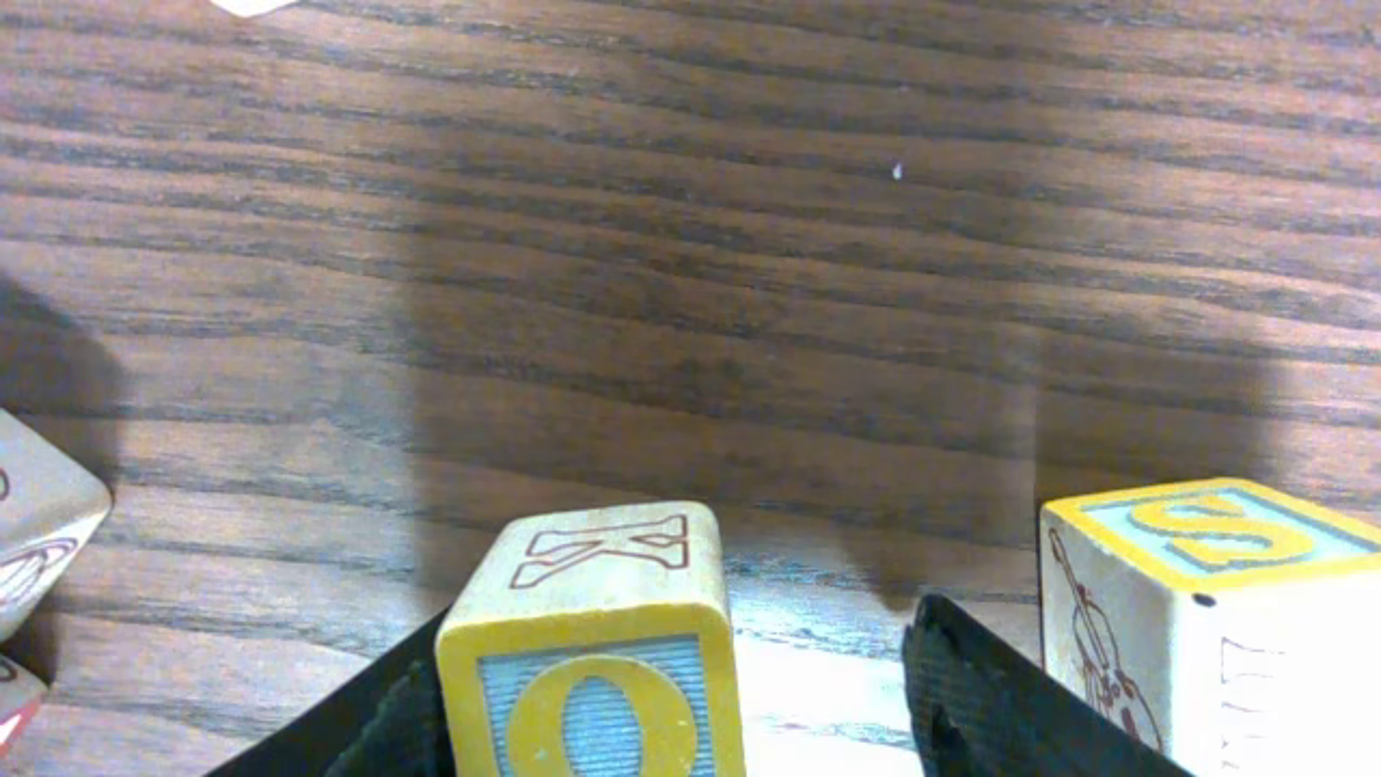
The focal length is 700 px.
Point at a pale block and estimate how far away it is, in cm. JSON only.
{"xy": [588, 635], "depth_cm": 6.9}
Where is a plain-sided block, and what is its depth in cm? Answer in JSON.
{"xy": [55, 497], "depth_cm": 8.9}
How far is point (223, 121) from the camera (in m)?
0.090
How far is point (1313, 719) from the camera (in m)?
0.071
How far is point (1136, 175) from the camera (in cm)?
9.2
